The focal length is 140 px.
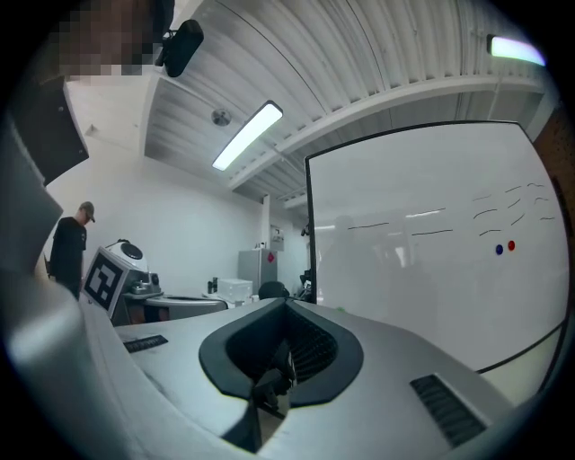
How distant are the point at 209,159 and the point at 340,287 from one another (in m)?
2.829

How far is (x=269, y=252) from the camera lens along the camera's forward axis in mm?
2559

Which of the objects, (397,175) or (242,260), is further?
(242,260)

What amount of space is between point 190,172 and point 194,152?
0.451 m

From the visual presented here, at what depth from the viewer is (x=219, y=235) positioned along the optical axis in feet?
8.313

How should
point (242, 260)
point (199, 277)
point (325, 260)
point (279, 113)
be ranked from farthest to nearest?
point (242, 260), point (199, 277), point (279, 113), point (325, 260)

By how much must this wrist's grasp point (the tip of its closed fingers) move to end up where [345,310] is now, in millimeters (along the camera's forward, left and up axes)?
(278, -197, -212)

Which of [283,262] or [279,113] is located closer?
[279,113]

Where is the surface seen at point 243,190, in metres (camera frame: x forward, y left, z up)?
(3.160, 1.074, 0.958)

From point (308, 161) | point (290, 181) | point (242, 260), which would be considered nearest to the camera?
point (308, 161)

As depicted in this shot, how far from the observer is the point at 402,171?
1.225 feet

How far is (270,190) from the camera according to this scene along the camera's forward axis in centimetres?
339.5

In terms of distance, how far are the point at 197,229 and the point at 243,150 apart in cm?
162.7

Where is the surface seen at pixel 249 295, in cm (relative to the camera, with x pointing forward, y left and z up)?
(159.3, 47.9, -83.7)

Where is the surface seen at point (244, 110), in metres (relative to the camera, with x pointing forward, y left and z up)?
(1.400, 0.551, 1.545)

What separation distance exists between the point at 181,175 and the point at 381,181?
2987 millimetres

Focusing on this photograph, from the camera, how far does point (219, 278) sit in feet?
7.747

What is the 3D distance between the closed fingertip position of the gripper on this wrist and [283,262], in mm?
3461

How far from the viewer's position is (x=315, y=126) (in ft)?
5.084

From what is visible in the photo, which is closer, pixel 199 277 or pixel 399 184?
pixel 399 184

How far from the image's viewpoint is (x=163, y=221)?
5.908ft

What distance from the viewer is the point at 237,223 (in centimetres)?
289.1

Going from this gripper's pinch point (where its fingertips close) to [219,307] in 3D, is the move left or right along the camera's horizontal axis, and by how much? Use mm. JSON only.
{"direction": "left", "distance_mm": 92}

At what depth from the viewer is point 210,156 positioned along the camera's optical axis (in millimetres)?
2120

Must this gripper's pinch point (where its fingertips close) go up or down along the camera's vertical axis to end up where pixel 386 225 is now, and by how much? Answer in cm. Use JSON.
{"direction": "up", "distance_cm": 6.6}

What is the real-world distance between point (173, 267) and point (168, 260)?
0.482ft

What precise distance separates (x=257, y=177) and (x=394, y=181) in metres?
2.846
